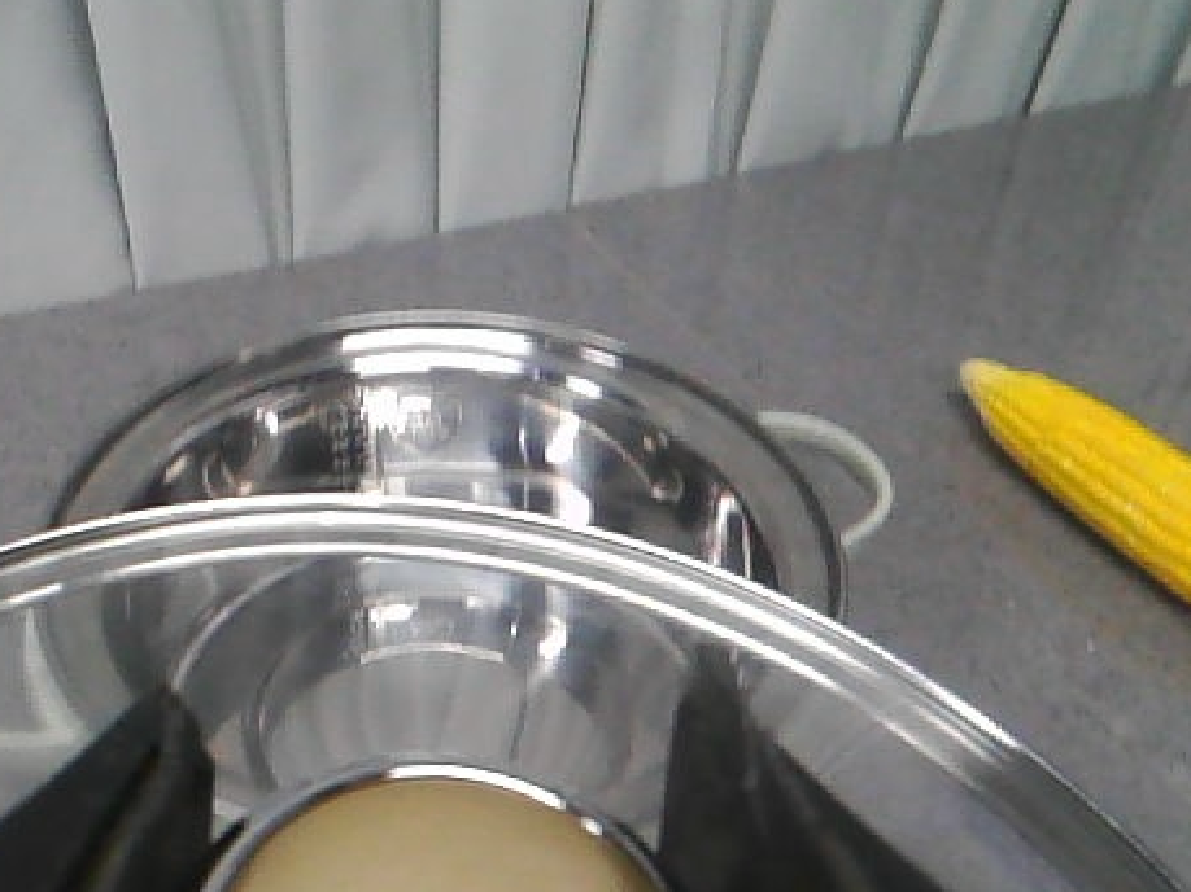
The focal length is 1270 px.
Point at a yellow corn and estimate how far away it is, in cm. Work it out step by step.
Location: (1150, 499)
Endpoints: (1093, 526), (1154, 435)
Apparent size = √((1154 − 1093)² + (526 − 435)²) = 110 px
Real size ≈ 4.8 cm
Distance from the camera = focal length × real size / apparent size = 1270 × 4.8 / 110 = 55.4 cm
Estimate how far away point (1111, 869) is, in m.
0.150
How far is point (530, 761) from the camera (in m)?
0.191
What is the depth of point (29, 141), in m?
0.650
